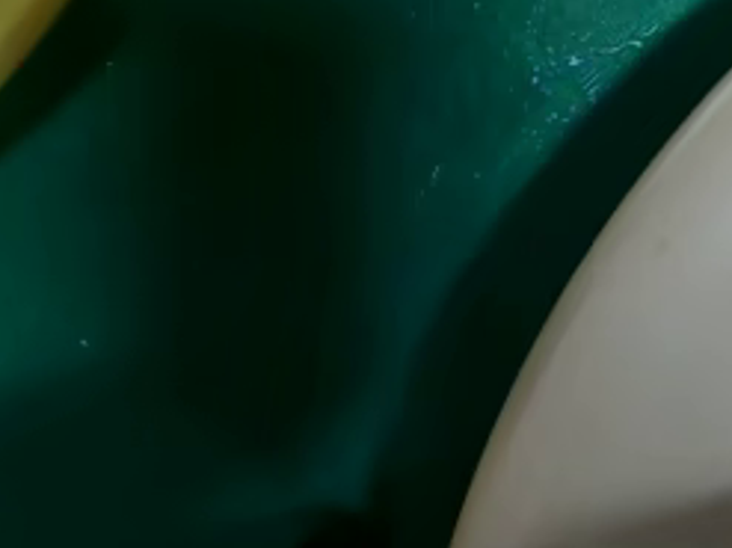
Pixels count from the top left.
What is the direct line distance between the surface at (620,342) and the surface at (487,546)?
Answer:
2.3 cm
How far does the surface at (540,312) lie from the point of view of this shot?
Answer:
9.6 cm
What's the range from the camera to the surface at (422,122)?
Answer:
9.2 cm
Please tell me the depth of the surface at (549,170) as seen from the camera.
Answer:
9.3 cm
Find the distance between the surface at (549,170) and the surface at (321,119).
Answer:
2.2 cm
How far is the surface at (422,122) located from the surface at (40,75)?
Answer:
3.3 cm
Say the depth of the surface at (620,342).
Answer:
8.8 cm
